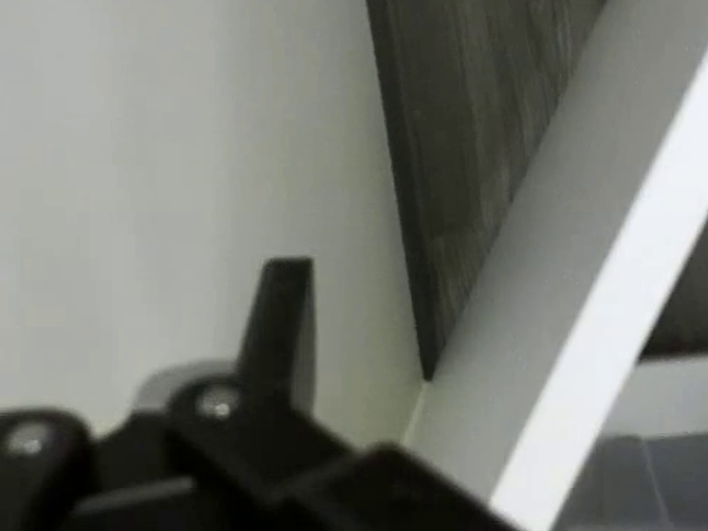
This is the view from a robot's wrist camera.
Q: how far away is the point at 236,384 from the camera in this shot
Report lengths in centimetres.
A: Roughly 12.1 centimeters from the viewpoint.
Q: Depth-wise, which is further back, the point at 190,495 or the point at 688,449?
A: The point at 688,449 is farther.
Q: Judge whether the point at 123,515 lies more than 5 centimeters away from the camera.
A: yes
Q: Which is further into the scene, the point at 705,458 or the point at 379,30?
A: I'd go with the point at 379,30.
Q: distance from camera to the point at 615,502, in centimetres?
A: Its depth is about 90.7 centimeters.
